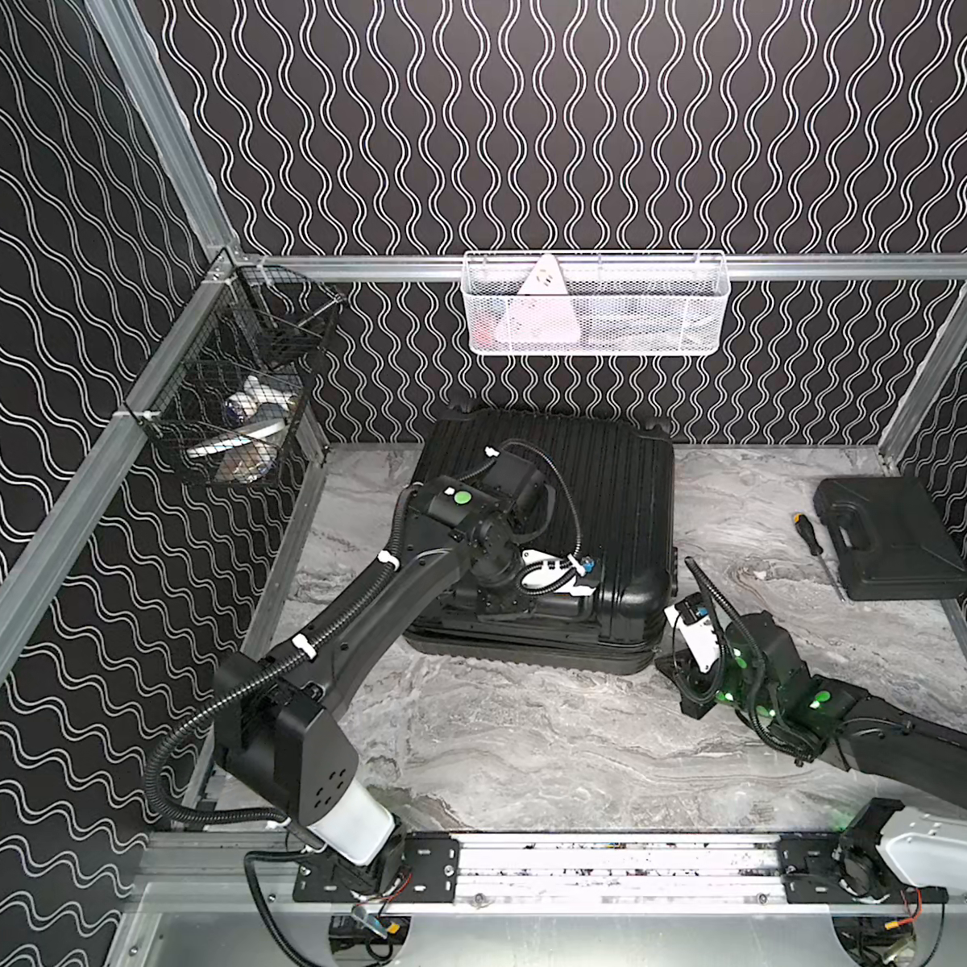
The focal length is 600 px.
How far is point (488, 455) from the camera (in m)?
0.656
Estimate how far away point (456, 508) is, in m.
0.553
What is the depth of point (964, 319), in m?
1.000
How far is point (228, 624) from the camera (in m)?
0.969
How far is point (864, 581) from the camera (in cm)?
96.3
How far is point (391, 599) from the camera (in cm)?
49.0
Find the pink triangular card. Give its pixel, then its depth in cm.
(542, 313), 88.5 cm
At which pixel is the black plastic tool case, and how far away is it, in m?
(889, 537), 1.020 m
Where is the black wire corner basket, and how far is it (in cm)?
(226, 404), 85.5 cm
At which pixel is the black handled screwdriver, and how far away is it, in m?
(806, 528), 1.079 m
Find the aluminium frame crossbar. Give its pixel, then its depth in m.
(250, 265), 0.927 m
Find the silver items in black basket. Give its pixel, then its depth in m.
(255, 417), 0.875 m
